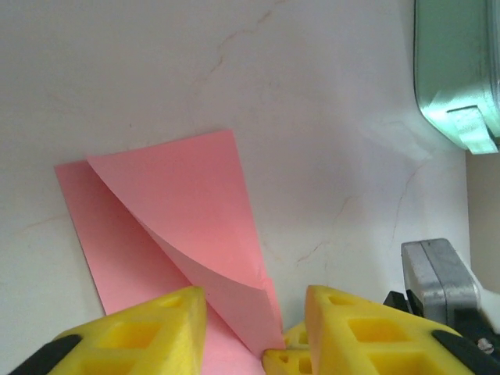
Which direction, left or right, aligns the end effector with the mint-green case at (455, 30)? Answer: Going by the photo, right.
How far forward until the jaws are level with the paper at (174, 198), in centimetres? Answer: Close to 7.7 cm.
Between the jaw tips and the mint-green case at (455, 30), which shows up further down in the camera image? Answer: The jaw tips are further down in the camera image.
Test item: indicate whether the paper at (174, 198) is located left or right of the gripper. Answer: left
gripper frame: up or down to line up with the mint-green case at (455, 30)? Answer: Shift up.
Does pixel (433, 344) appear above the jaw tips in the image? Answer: No.
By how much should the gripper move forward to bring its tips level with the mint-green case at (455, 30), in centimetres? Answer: 35.5 cm or so.
